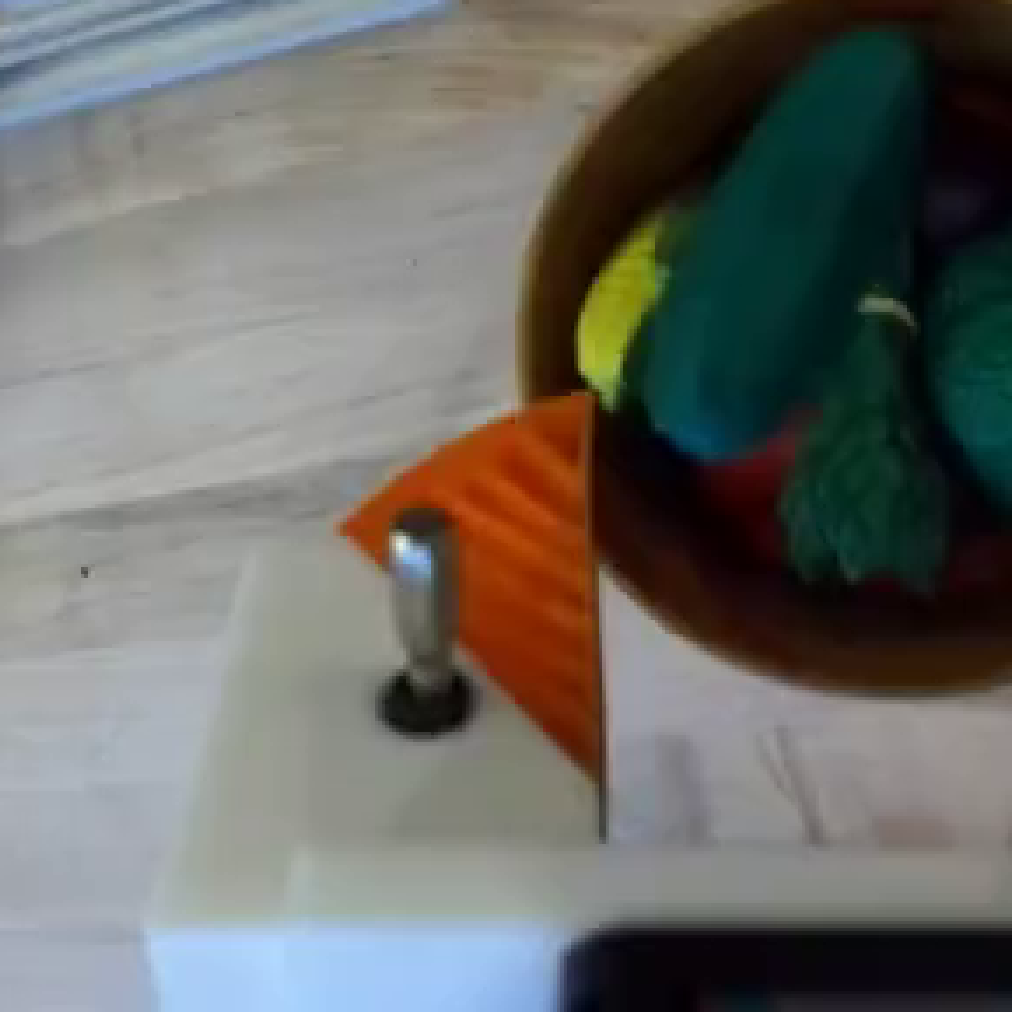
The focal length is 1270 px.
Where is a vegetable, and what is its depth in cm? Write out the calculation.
Position in the image: (786, 243)
Edges: (677, 442), (911, 40)
Size in the image = √((911 - 677)² + (442 - 40)²) = 465 px
Real size ≈ 8.9 cm
Depth = focal length × real size / size in the image = 1270 × 8.9 / 465 = 24.3 cm
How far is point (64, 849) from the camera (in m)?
0.428
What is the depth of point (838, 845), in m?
0.340
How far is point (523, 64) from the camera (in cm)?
36.5
